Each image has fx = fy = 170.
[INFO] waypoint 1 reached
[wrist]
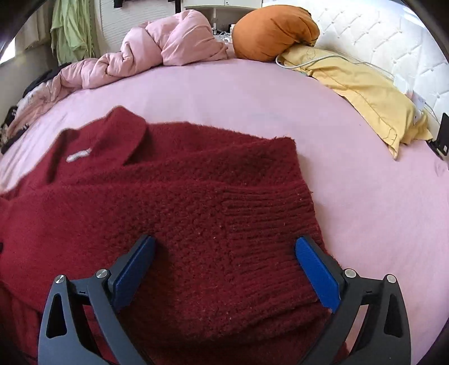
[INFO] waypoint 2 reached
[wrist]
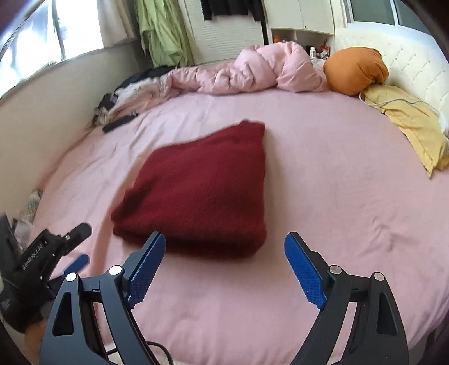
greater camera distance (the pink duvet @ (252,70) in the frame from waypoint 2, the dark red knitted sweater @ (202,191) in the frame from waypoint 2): the pink duvet
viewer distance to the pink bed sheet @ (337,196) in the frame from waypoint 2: 10.1 inches
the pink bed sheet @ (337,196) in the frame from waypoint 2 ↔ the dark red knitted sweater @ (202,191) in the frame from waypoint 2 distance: 9.1 inches
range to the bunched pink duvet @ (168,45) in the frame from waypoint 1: 16.7 inches
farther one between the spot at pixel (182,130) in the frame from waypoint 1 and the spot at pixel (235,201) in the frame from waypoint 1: the spot at pixel (182,130) in the frame from waypoint 1
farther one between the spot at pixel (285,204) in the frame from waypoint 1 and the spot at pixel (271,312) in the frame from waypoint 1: the spot at pixel (285,204) in the frame from waypoint 1
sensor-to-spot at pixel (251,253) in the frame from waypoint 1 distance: 4.0 inches
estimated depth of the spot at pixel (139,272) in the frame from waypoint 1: 3.1 inches
